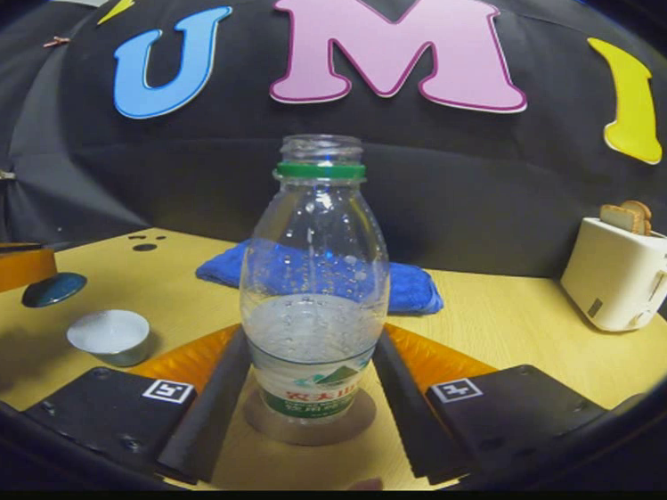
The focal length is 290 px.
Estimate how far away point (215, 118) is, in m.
0.577
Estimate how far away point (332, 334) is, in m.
0.112
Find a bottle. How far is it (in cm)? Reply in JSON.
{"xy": [316, 264], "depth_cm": 10.9}
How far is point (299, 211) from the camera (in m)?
0.111
